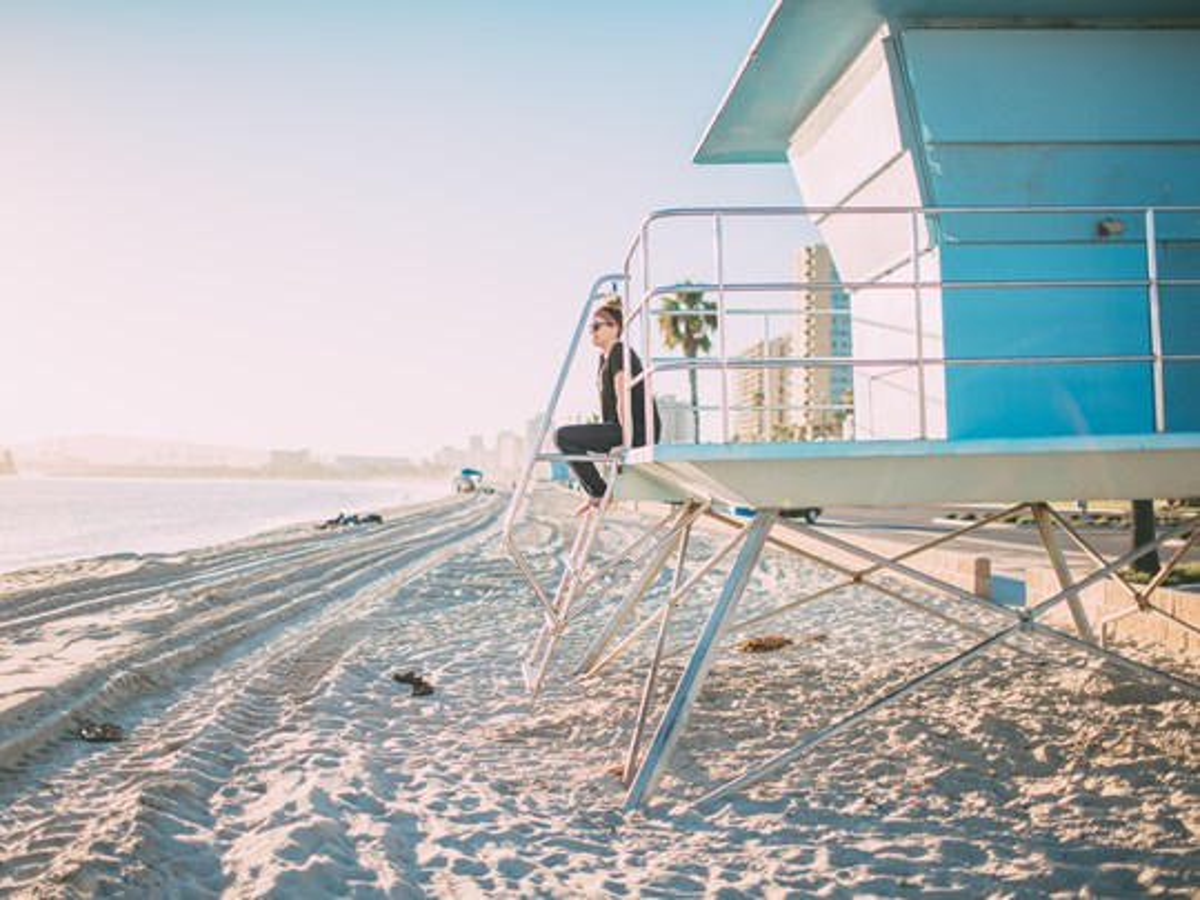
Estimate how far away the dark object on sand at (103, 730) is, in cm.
615.6
